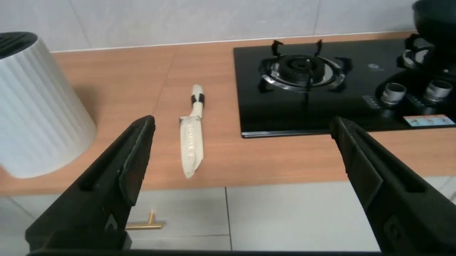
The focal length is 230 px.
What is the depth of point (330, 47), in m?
0.689
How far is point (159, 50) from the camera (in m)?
0.729
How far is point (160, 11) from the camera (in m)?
0.769
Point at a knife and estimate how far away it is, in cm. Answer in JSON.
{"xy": [192, 131], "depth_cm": 43.4}
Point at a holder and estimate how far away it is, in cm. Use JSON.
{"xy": [35, 107], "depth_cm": 35.3}
